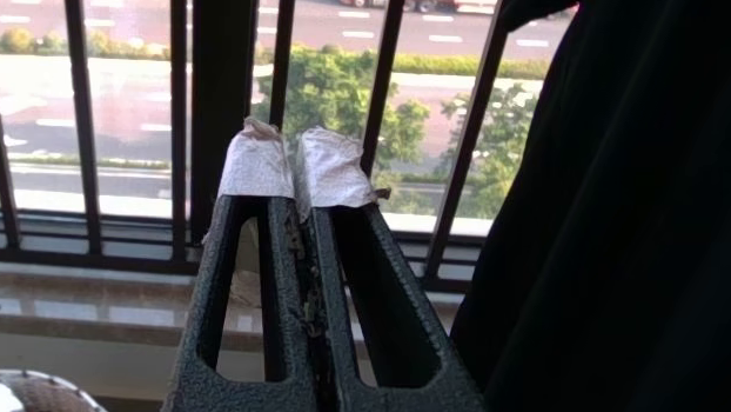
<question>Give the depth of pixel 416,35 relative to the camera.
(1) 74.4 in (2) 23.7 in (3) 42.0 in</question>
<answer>3</answer>
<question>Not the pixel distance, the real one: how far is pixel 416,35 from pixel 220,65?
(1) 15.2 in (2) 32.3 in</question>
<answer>1</answer>
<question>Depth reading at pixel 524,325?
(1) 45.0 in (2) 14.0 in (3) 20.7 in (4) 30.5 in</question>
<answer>3</answer>
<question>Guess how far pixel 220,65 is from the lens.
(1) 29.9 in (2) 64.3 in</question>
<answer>1</answer>
